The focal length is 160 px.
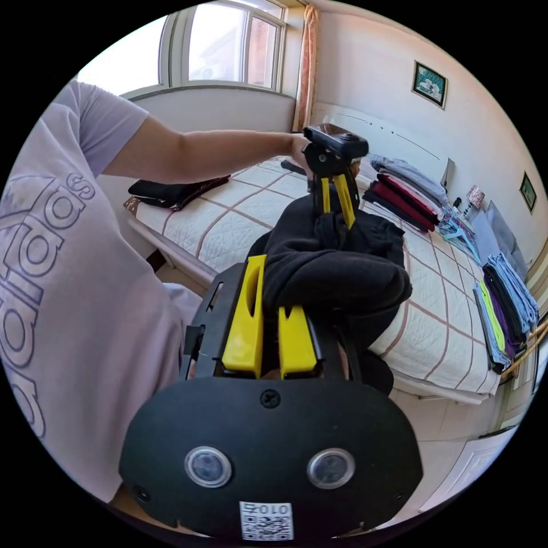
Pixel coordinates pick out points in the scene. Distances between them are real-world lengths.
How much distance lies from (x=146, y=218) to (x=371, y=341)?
81.3 cm

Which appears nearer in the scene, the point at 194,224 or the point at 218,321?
the point at 218,321

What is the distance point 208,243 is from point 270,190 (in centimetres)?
31.7

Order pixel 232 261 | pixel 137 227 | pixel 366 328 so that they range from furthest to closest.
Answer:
pixel 137 227, pixel 232 261, pixel 366 328

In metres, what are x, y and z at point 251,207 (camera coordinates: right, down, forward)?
(-0.070, -0.225, 0.461)

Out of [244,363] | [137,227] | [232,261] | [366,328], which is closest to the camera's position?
[244,363]

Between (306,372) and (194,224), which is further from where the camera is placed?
(194,224)

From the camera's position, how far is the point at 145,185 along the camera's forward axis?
419 mm

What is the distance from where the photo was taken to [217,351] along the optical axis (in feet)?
0.21

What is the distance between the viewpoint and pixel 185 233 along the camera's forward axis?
426 millimetres

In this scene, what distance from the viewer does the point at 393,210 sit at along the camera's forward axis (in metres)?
0.53

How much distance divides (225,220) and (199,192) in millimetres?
198

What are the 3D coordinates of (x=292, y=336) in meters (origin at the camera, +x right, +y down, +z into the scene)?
(0.009, 0.026, 0.071)

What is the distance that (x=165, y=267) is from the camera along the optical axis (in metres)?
1.07

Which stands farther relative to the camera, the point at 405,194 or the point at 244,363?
the point at 405,194

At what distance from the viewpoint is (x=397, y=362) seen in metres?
0.30

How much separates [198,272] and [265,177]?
478mm

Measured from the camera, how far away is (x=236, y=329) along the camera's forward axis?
73 millimetres

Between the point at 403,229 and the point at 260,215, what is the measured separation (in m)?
0.56

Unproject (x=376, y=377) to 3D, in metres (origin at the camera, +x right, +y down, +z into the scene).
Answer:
(0.209, 0.198, 0.251)

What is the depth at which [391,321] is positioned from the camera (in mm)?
296

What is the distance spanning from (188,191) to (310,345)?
0.57 metres

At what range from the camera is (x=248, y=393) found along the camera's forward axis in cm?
4.6
